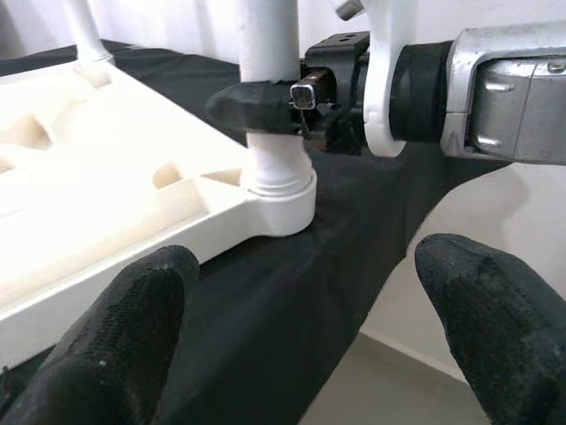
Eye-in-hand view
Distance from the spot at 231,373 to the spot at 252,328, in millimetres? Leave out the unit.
30
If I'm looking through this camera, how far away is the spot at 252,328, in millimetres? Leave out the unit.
238
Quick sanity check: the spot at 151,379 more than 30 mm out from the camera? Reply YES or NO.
YES
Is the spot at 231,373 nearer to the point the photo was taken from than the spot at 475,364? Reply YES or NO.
NO
